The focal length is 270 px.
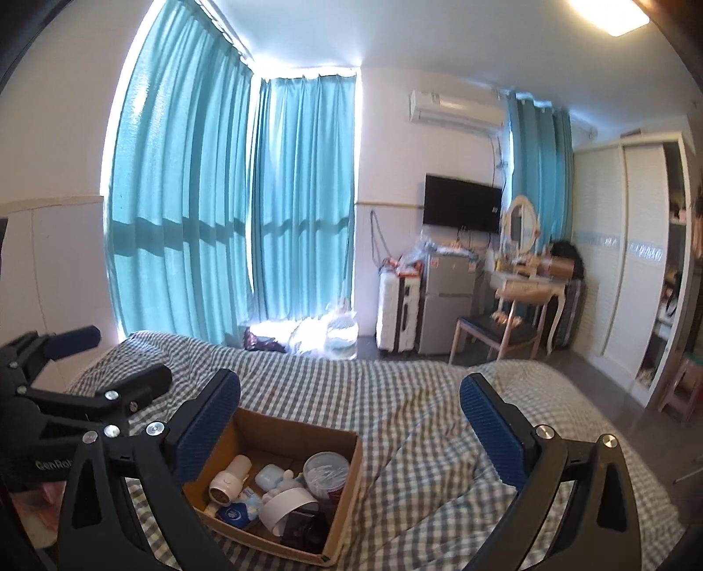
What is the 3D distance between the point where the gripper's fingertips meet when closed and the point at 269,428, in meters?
0.326

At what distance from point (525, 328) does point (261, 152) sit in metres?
2.517

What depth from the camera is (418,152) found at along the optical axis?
2.054 meters

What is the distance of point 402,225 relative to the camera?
2223mm

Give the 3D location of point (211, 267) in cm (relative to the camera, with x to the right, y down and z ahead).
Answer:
(-92.7, -18.1, 161.2)

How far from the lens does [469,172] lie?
206.8cm

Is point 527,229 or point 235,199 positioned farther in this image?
point 527,229

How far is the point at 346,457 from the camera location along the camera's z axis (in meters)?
0.359

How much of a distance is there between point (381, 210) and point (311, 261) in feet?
2.525

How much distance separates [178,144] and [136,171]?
339 millimetres

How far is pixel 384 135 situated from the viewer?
2038 mm

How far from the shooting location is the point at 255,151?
205.8 cm

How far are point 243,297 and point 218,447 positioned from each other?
1.933 meters

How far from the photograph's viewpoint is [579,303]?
1917 mm

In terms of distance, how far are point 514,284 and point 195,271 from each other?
6.824 feet

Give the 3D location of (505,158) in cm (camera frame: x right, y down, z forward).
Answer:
(145.1, -128.4, 202.6)

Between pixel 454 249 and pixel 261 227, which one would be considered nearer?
pixel 454 249

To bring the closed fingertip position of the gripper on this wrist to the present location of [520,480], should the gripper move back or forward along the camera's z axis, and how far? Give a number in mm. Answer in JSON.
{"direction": "back", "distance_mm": 72}

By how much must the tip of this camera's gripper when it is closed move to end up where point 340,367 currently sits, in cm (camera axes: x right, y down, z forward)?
(-2.9, 14.9, 54.5)

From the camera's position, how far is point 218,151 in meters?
1.485

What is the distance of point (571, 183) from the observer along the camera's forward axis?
194.8 centimetres

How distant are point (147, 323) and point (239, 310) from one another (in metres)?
0.997

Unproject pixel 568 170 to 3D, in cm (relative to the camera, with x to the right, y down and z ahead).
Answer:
(222.8, -127.7, 189.7)

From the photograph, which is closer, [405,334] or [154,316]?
[154,316]

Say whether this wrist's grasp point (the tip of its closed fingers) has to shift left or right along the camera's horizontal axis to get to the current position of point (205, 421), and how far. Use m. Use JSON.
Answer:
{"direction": "left", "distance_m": 0.052}
